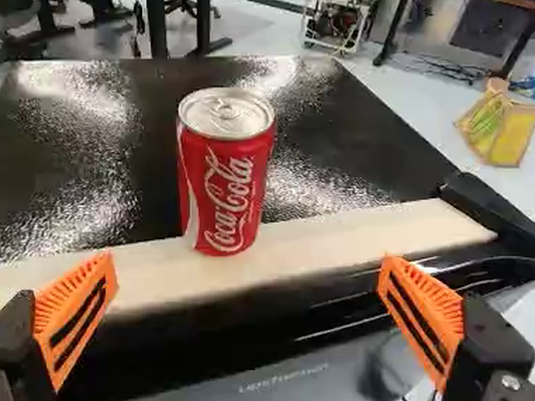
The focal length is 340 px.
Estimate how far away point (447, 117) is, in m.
2.190
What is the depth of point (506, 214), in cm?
28.4
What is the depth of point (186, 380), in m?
0.208
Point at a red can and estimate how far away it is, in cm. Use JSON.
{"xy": [224, 125], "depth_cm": 18.8}
